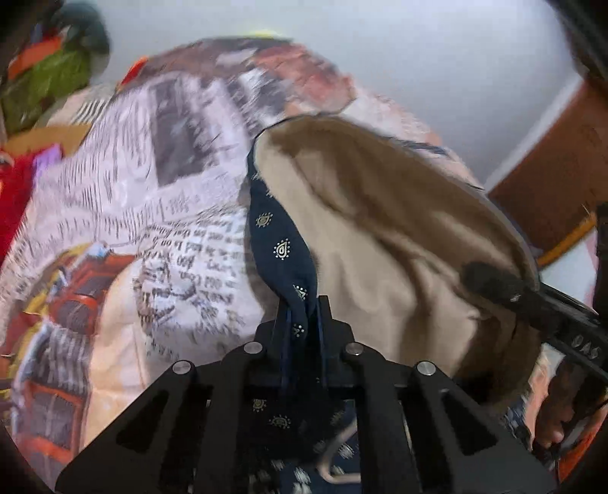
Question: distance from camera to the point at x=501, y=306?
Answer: 4.6 in

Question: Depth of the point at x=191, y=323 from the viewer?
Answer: 5.7 in

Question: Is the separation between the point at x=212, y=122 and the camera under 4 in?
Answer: no

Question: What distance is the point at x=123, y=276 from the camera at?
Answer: 5.0 in

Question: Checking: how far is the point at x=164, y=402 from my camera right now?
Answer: 1.9 in

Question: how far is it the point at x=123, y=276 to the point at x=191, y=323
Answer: 2.4 in

